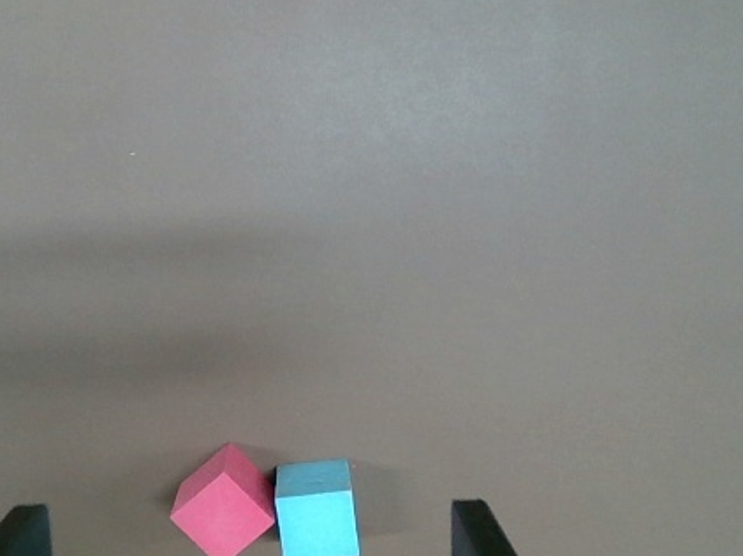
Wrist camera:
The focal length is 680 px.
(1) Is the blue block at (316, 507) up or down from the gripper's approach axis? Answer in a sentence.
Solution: You'd move down.
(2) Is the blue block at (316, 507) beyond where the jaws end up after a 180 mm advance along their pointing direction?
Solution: Yes
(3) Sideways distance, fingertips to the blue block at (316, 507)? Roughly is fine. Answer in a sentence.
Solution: I'd say 28 mm right.
